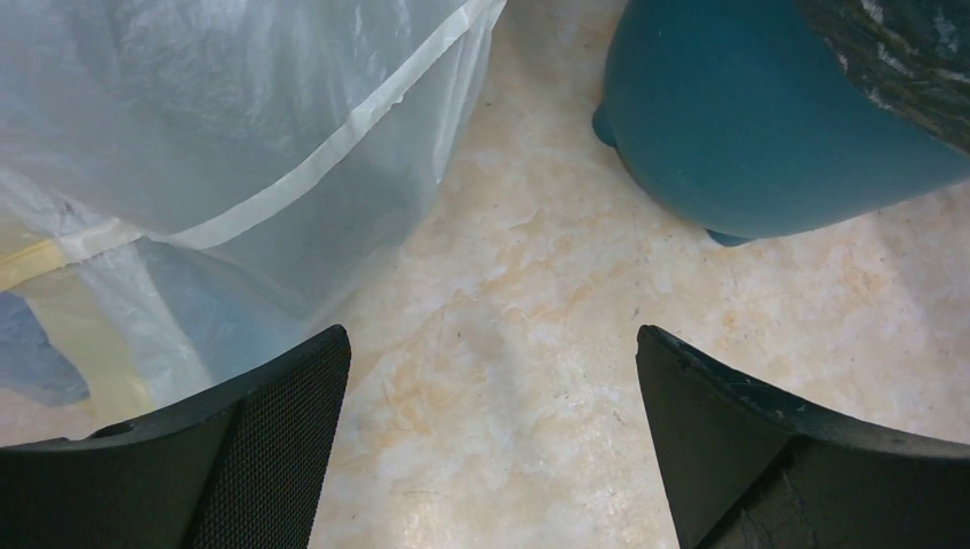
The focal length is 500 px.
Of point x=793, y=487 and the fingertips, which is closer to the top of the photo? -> the fingertips
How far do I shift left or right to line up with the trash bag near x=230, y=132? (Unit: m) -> 0.081 m left
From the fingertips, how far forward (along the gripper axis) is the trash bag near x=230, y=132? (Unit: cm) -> 4.9 cm
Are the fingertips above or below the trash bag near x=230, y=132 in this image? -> below
